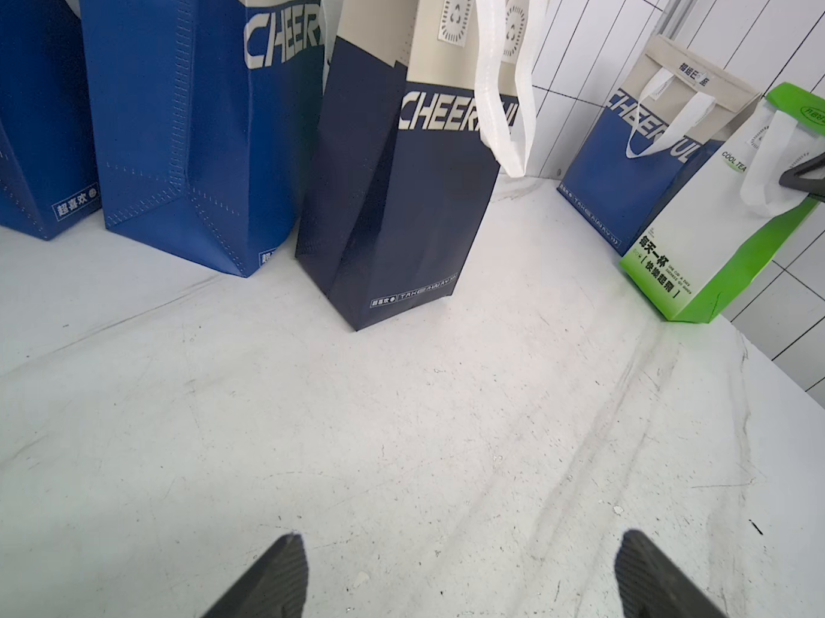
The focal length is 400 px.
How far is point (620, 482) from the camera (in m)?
0.334
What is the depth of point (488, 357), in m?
0.374
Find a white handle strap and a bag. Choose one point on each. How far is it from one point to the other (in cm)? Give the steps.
White handle strap: pixel (697, 107), depth ~ 56.5 cm
Bag: pixel (426, 102), depth ~ 24.4 cm
Offset across the image ~ 39.7 cm
Depth offset = 56.5 - 24.4 = 32.1 cm
Total distance = sqrt(offset across the image**2 + depth offset**2) = sqrt(39.7**2 + 32.1**2) = 51.1 cm
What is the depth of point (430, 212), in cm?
30.6
